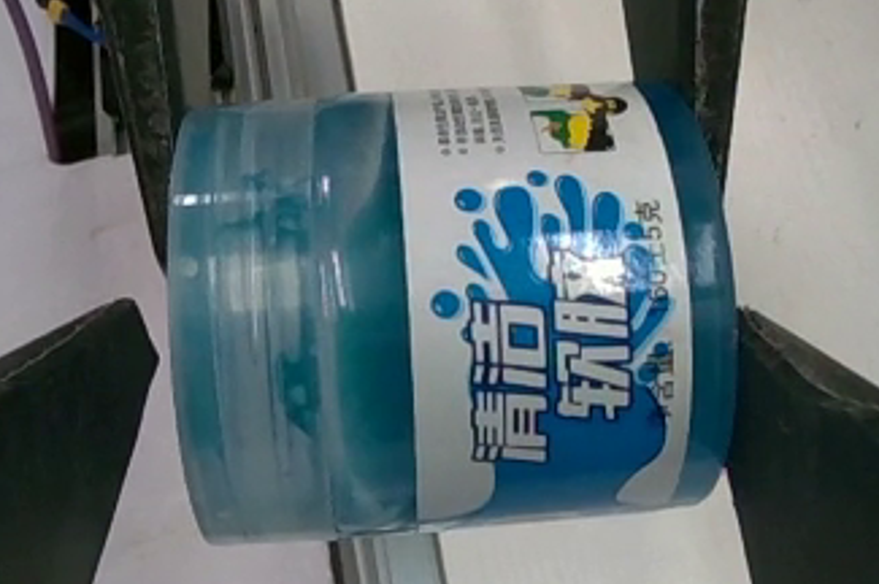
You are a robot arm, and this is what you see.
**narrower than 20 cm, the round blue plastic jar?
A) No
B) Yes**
B

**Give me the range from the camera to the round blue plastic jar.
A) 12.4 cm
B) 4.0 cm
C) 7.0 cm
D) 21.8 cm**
A

